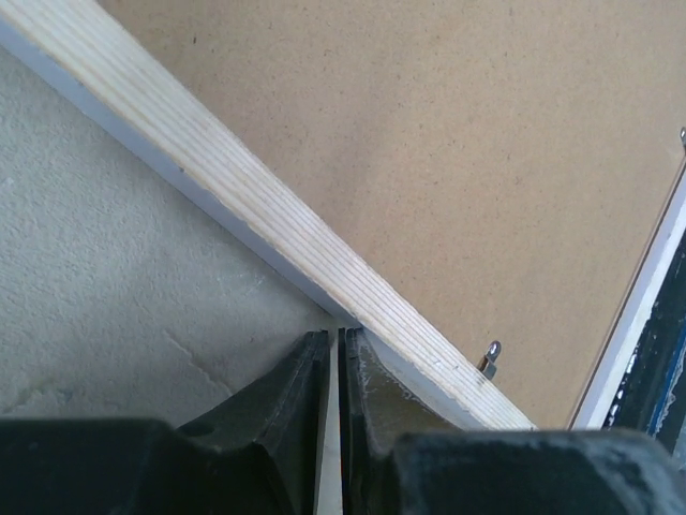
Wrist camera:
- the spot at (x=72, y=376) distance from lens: 11 centimeters.
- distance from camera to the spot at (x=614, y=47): 23 centimeters.
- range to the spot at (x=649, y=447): 3 centimeters.
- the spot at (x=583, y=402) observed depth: 25 centimeters.
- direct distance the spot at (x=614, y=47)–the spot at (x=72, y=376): 27 centimeters.
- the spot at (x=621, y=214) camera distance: 25 centimeters.
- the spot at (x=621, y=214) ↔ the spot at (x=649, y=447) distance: 26 centimeters.
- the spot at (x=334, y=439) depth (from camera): 16 centimeters.
